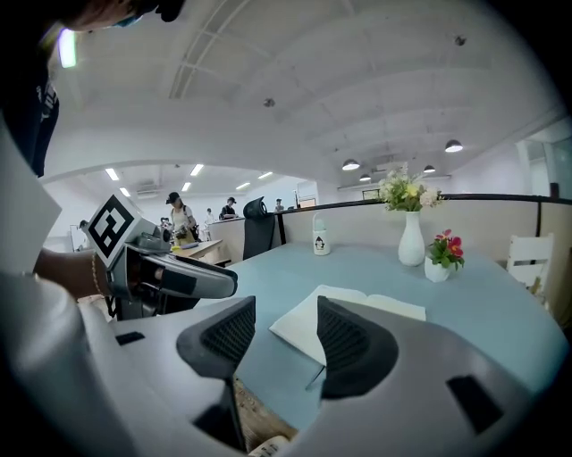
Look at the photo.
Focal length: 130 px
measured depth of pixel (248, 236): 1.2m
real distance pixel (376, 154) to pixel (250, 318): 6.4m
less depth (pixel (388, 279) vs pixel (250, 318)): pixel (250, 318)
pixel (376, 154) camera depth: 4.3m
